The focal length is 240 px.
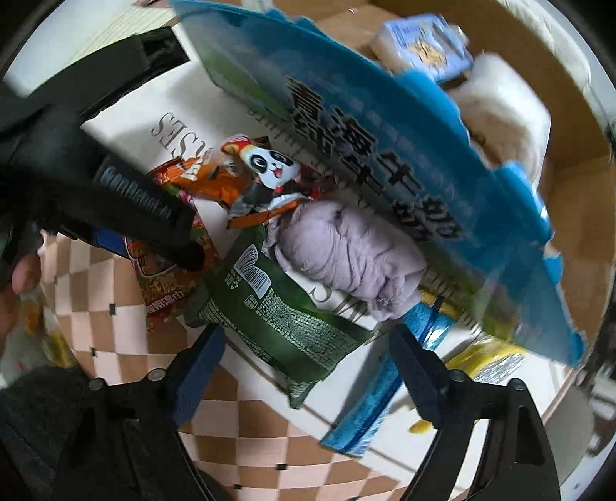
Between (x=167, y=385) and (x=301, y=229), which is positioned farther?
(x=301, y=229)

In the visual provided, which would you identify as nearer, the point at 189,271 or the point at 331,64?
the point at 331,64

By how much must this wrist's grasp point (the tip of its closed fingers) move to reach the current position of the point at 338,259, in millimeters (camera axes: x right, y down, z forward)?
(18, -38, 6)

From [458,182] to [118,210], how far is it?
0.12 metres

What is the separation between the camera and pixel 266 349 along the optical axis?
139 mm

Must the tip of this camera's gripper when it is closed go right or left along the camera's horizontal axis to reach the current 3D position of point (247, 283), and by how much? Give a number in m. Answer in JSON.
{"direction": "left", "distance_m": 0.035}

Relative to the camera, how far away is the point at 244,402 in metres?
0.15

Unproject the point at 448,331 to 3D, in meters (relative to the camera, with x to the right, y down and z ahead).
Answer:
(0.104, 0.051, 0.146)

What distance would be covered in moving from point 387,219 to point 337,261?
0.04 m

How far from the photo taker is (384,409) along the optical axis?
142mm

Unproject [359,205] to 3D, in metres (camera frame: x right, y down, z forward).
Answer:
(0.034, -0.035, 0.142)

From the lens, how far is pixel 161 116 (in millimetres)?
138

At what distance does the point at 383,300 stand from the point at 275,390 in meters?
0.10

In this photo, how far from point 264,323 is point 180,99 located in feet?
0.60

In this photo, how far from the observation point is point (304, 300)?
14.2 centimetres

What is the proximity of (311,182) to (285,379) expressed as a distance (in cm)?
12.9

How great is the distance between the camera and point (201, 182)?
13.7cm

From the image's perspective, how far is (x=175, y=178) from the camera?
0.449 ft

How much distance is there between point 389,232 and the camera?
134mm

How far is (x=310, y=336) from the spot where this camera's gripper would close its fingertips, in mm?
15

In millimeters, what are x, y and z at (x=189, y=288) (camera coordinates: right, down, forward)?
(-75, 18, 142)

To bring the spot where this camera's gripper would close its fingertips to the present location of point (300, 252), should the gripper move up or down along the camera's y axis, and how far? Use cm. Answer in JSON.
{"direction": "up", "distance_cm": 4.1}

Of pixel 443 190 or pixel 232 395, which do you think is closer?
pixel 443 190

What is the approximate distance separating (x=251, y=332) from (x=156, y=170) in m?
0.13

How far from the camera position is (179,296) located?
0.465 feet
